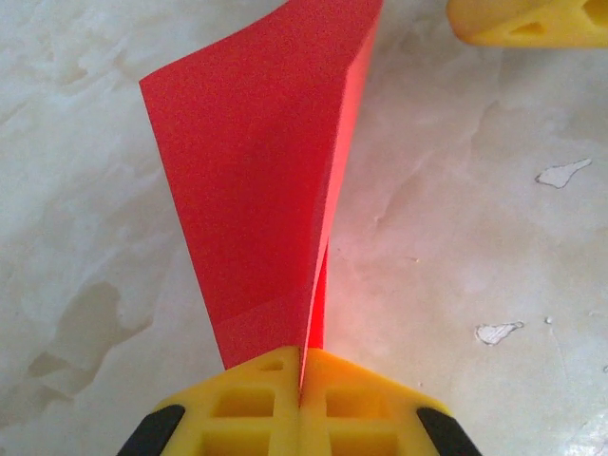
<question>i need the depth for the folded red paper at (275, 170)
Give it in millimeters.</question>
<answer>128 millimeters</answer>
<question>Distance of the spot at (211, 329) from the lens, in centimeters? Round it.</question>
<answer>12 centimeters</answer>
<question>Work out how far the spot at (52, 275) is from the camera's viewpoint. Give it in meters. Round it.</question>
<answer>0.13 meters</answer>
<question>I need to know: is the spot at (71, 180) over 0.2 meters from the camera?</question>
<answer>nope</answer>
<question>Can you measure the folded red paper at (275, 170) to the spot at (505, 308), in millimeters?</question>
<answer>82 millimeters</answer>
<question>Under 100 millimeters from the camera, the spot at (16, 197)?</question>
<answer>nope</answer>
